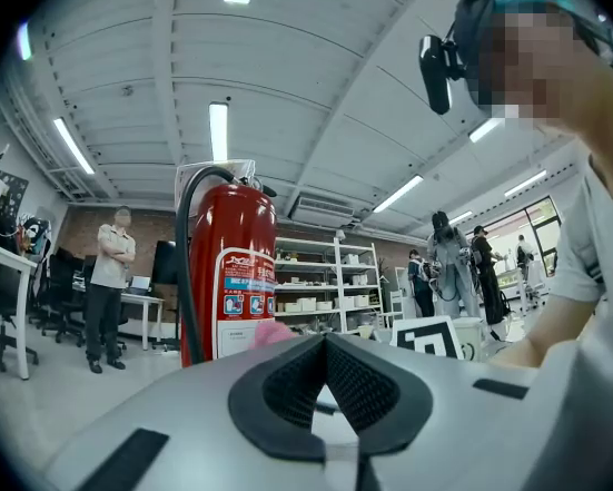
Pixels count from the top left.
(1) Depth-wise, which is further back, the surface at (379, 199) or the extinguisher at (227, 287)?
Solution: The surface at (379, 199)
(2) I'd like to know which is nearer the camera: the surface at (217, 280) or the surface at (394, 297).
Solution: The surface at (217, 280)
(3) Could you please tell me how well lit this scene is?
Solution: The room is brightly lit, with tube-style lights on the ceiling.
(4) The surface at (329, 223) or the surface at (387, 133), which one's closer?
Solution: The surface at (387, 133)
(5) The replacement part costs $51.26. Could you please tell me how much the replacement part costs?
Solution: It costs $51.26.
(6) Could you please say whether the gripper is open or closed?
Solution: The gripper looks partly open, with a gap between its black fingers that narrows to where the tips meet or nearly meet.
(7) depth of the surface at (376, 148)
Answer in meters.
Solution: 2.40m
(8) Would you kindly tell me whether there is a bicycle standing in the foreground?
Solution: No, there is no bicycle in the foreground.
